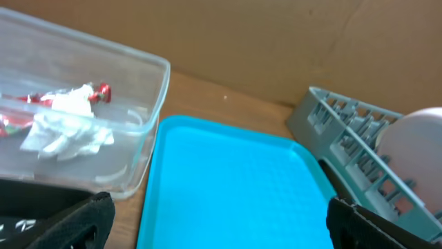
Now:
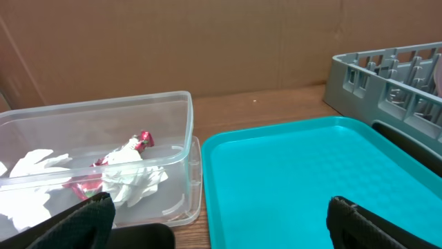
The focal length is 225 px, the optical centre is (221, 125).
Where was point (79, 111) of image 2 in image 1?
[32, 29]
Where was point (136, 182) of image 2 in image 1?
[77, 136]
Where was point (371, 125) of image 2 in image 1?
[318, 160]
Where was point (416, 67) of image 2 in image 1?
[368, 124]
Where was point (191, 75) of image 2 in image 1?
[173, 45]
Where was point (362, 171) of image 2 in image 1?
[298, 198]
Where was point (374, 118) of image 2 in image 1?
[323, 155]
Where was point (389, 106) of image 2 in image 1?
[339, 150]
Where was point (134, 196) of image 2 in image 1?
[68, 151]
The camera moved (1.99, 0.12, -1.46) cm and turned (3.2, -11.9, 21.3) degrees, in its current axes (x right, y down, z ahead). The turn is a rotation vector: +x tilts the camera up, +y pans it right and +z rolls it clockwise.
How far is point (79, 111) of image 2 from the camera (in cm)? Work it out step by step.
Match in image 1: (32, 29)
Lens distortion: small
With the camera's turn undone = (32, 29) rotated by (-3.2, 11.9, -21.3) degrees = (86, 111)
Shift in x = 86 − 79 = 7 px, too small to triangulate
Estimated depth ≈ 37.2 cm
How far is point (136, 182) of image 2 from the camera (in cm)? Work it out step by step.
Match in image 1: (77, 136)
Lens distortion: small
With the camera's turn undone = (77, 136) rotated by (-3.2, 11.9, -21.3) degrees = (148, 186)
Shift in x = 148 − 136 = 12 px
Pixels from centre = 148 − 221 = -73 px
Depth = (focal length × move right − pixels from centre × move ahead) / shift = (225 × 1.99 − (-73) × (-1.46)) / 12 = (447.75 − 106.58) / 12 = 341.17 / 12 = 28.4 cm
